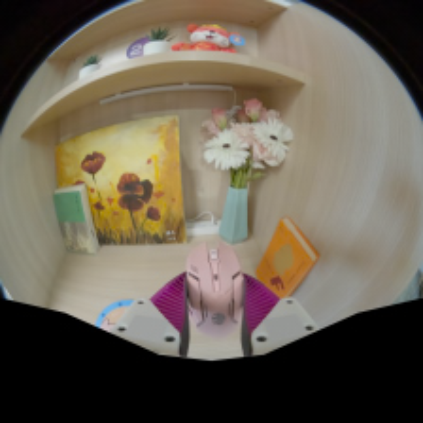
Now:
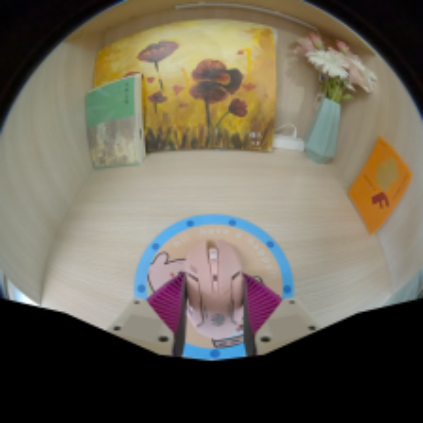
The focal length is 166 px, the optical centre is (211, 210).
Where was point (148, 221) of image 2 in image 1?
[99, 300]
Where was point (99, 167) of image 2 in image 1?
[70, 250]
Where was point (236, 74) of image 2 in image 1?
[148, 184]
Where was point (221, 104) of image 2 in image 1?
[141, 212]
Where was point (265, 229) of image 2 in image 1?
hidden
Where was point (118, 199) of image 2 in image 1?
[83, 282]
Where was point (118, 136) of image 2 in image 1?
[78, 234]
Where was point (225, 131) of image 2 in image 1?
[147, 232]
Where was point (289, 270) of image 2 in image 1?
hidden
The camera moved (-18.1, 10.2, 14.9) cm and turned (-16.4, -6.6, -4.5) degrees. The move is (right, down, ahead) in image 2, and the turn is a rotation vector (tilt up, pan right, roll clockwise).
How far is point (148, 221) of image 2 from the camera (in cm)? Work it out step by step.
Match in image 1: (99, 300)
Lens distortion: too large to triangulate
Depth by eye ~ 26.4 cm
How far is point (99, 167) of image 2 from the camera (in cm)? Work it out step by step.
Match in image 1: (70, 250)
Lens distortion: too large to triangulate
Depth by eye ~ 38.3 cm
